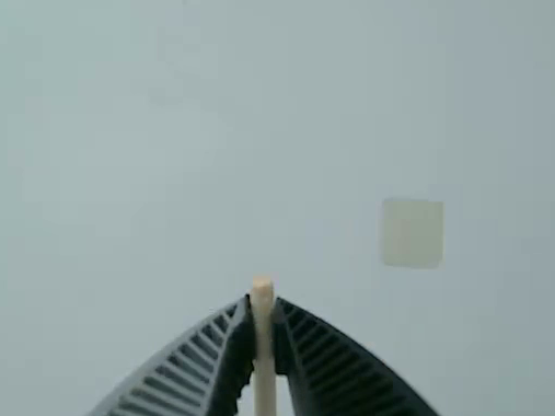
Q: What is the true 3D distance from the spot at pixel (133, 264) to the spot at pixel (255, 242) in millimeters? Return JSON.
A: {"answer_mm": 86}
Q: What is the true 3D distance from the spot at pixel (81, 327) to the spot at pixel (500, 74) in millimeters? Return JSON.
A: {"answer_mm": 354}
Q: What is the true 3D distance from the spot at pixel (171, 170) to the spot at pixel (119, 90) in millimeters? Return JSON.
A: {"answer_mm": 67}
Q: How far does the spot at pixel (171, 170) lie from the point of view of this shot in millimeters? Return JSON.
A: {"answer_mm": 360}
Q: Estimate depth: the spot at pixel (255, 242). In millimeters, please. Return JSON.
A: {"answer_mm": 353}
Q: distance from camera to the spot at pixel (51, 206) in millimeters? Return JSON.
A: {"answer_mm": 352}
Q: Report the depth value at the spot at pixel (133, 264). In millimeters, please. Return JSON.
A: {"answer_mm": 351}
